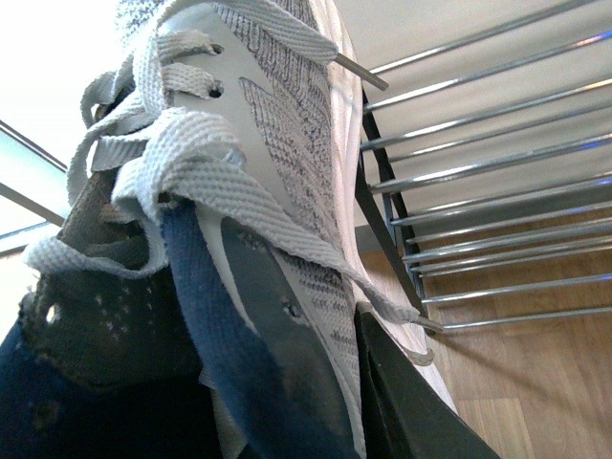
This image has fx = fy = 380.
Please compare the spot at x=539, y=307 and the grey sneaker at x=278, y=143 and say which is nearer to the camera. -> The grey sneaker at x=278, y=143
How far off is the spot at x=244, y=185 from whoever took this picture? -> 7 centimetres
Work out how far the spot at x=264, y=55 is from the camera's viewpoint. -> 9 centimetres
